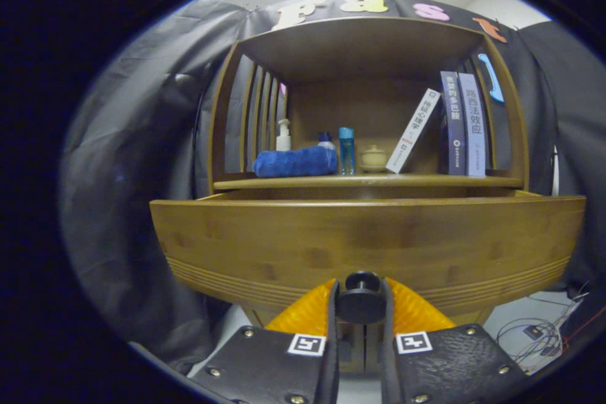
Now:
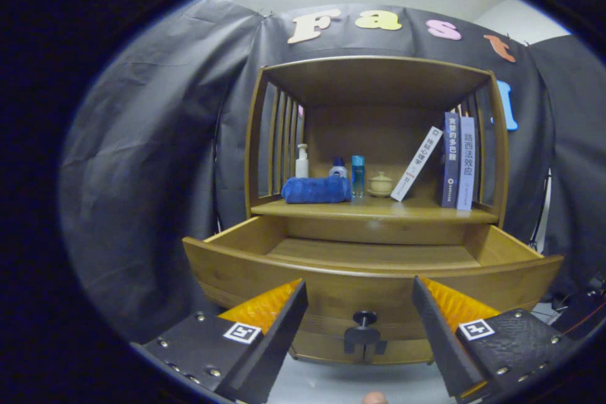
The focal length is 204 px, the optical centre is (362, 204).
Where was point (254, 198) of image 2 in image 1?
[220, 173]
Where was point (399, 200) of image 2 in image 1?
[395, 171]
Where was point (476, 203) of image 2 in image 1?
[491, 169]
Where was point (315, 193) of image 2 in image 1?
[292, 163]
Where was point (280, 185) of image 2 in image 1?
[254, 160]
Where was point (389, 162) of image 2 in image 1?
[383, 136]
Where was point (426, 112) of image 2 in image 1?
[419, 84]
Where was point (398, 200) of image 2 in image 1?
[395, 171]
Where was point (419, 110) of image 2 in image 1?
[411, 82]
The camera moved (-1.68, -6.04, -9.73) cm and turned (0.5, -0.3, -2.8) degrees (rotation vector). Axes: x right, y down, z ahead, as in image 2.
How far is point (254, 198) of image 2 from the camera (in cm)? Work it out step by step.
Match in image 1: (220, 173)
Lens distortion: too large to triangulate
Estimated depth: about 40.0 cm
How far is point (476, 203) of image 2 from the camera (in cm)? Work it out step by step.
Match in image 1: (491, 169)
Lens distortion: too large to triangulate
Estimated depth: about 45.3 cm
